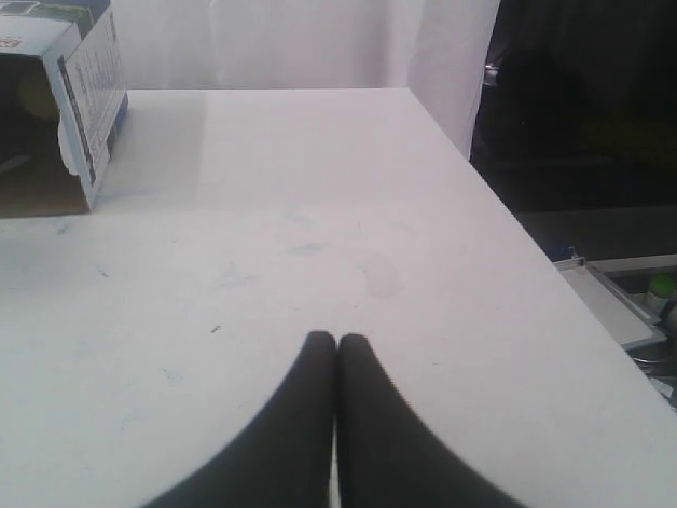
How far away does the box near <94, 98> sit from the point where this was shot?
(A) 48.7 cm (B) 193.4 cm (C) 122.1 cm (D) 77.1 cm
(A) 48.7 cm
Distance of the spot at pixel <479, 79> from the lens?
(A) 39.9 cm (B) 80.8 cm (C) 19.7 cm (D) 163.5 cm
(B) 80.8 cm
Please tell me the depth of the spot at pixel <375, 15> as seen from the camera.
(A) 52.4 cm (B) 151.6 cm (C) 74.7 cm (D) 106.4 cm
(C) 74.7 cm
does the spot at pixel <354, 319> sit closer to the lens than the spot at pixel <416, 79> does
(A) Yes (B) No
(A) Yes
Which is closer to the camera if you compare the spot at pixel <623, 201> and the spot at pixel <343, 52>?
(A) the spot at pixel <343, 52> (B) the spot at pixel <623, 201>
(A) the spot at pixel <343, 52>
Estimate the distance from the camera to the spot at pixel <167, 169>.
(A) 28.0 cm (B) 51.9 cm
(B) 51.9 cm
